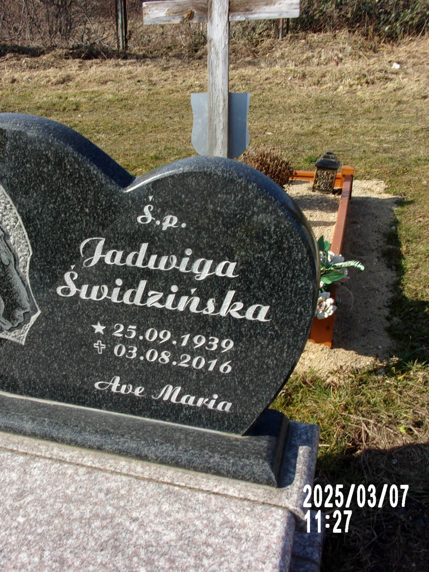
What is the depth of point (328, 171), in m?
3.675
